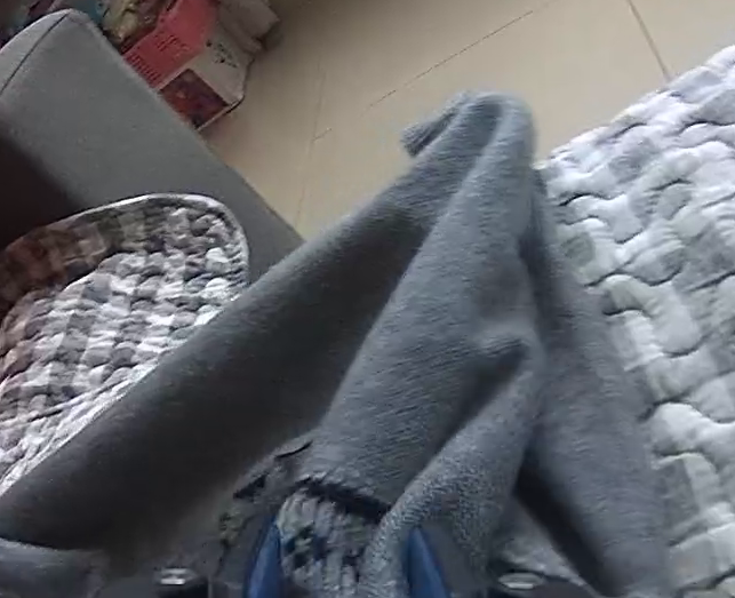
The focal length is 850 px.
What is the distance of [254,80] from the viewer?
1871mm

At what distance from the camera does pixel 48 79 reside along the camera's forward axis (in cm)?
59.6

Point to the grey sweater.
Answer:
[401,311]

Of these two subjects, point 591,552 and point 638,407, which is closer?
point 591,552

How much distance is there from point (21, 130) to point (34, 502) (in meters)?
0.359

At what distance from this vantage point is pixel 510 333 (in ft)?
0.580

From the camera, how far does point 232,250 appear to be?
588 mm

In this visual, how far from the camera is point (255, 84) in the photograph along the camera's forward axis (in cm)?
185.8

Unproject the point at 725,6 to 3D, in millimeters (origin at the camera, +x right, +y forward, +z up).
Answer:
(454, 967, 373)

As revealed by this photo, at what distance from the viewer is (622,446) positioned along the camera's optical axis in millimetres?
176

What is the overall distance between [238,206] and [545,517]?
0.610 m

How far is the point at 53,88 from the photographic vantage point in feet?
1.961

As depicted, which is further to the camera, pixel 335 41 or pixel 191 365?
pixel 335 41

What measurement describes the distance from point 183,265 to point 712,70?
15.73 inches

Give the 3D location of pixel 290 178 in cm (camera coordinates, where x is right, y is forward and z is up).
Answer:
(-12.8, 142.4, 20.3)

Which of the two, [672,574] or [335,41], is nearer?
[672,574]

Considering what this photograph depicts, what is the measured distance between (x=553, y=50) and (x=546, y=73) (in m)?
0.054

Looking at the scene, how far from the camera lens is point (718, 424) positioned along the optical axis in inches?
7.09
